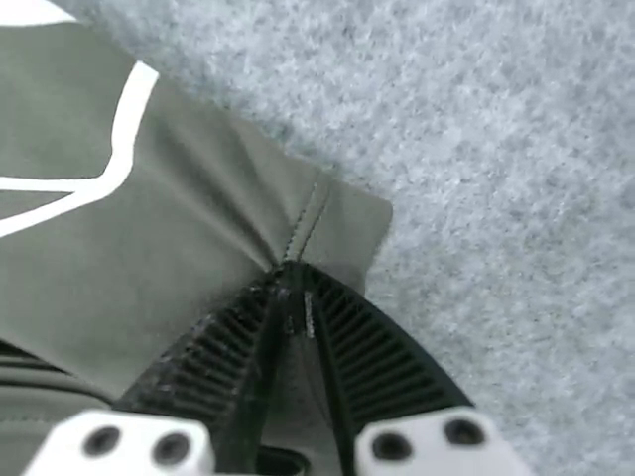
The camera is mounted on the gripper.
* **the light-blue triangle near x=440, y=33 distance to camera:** not in frame
* **viewer distance to the shirt near x=150, y=249:** 122 mm
* **sensor-to-point at x=198, y=381 distance:** 91 mm
